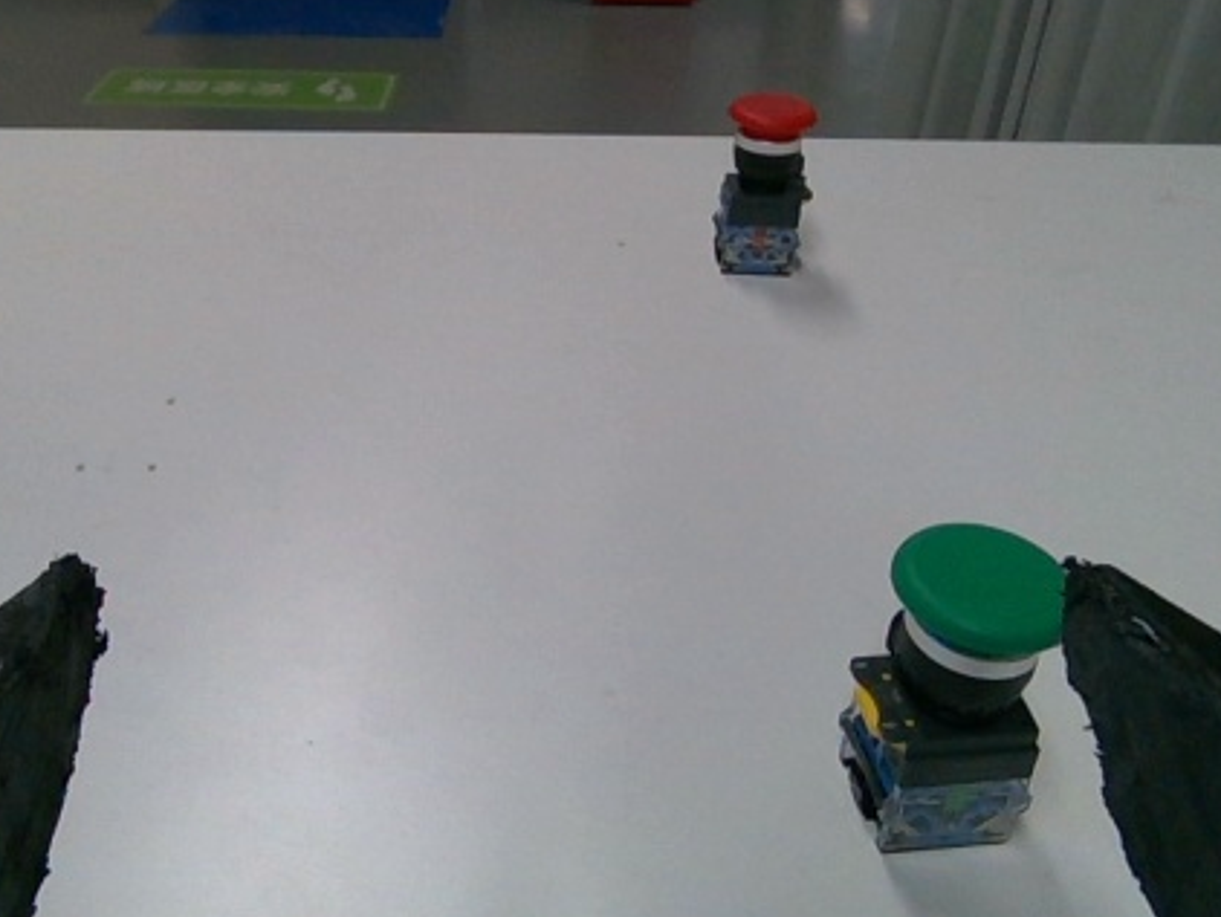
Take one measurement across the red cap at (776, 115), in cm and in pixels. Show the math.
True size ≈ 3.5 cm
Opposite edges: (733, 115), (817, 115)
Size in the image = 817 - 733 = 84 px
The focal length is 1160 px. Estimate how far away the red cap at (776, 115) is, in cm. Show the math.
Distance = focal length × true size / size in the image = 1160 × 3.5 / 84 = 48.3 cm
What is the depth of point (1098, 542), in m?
0.368
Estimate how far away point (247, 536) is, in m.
0.368
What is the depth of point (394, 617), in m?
0.337
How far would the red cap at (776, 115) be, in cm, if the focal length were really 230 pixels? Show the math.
Distance = focal length × true size / size in the image = 230 × 3.5 / 84 = 9.6 cm
